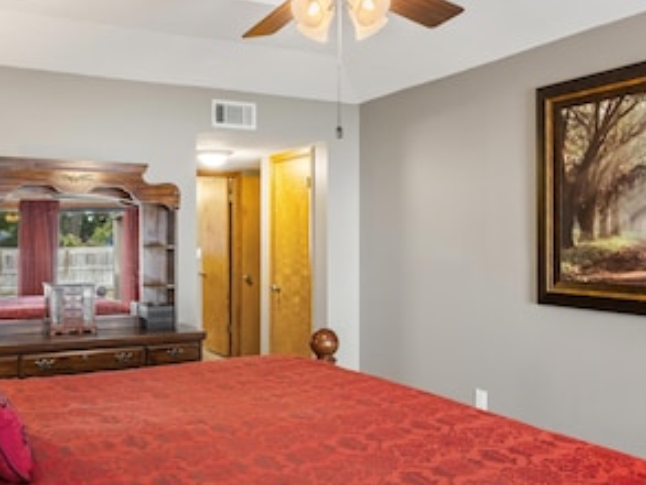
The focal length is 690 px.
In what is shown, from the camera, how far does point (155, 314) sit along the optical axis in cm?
424

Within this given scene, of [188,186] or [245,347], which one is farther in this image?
[245,347]

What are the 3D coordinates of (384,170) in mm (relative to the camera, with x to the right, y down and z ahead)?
(424, -506, 5096)

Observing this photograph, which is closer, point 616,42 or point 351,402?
point 351,402

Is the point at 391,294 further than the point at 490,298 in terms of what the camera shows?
Yes

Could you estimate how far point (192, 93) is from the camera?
4.63 metres

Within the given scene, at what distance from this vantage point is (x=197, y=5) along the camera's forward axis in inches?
145

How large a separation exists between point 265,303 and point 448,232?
7.27 ft

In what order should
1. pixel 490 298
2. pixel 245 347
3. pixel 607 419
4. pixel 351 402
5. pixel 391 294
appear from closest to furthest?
pixel 351 402 → pixel 607 419 → pixel 490 298 → pixel 391 294 → pixel 245 347

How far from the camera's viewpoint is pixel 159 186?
4.26m

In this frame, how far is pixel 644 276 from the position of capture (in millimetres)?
3407

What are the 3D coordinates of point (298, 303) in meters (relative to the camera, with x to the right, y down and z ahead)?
(-0.22, 0.51, 5.70)

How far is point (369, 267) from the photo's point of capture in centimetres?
525

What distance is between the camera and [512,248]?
13.5 ft

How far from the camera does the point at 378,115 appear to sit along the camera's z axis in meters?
5.17

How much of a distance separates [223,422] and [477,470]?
0.74 m

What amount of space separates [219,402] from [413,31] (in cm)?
286

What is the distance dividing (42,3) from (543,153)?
9.00ft

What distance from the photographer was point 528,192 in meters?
4.03

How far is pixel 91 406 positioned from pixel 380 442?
0.95 meters

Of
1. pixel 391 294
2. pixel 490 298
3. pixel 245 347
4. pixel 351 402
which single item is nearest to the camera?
pixel 351 402

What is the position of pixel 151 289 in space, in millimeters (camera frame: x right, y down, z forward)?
(-1112, 307, 4293)

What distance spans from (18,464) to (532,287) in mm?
3163
